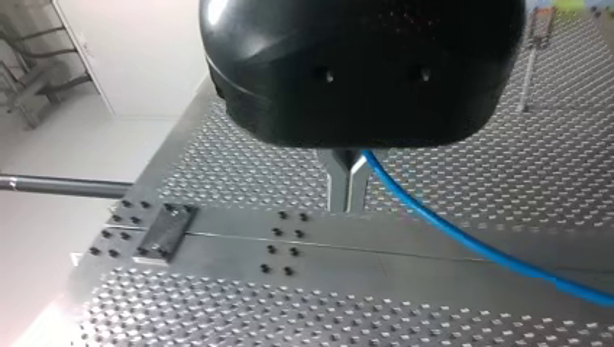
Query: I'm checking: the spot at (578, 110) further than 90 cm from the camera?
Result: no
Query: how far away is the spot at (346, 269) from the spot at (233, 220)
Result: 17.8 cm
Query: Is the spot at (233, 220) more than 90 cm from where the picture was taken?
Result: no
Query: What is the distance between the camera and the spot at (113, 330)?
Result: 50.0 cm
